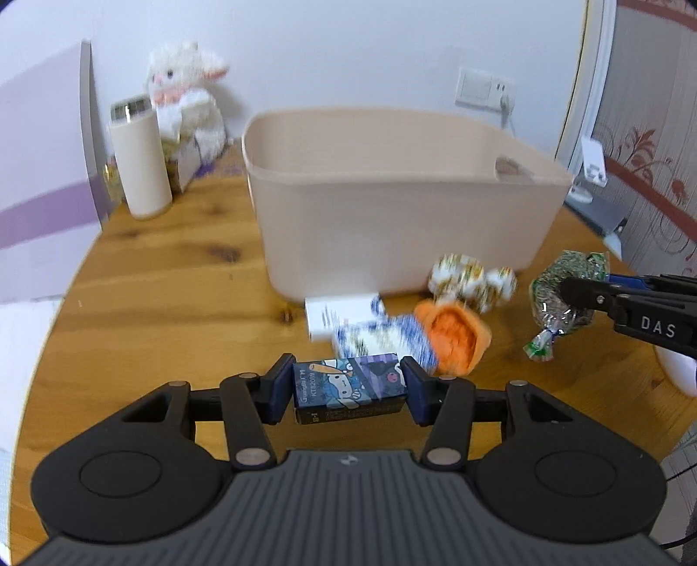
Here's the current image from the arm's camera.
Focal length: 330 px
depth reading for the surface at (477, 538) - 0.04 m
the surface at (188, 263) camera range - 0.30 m
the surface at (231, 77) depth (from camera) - 0.50 m
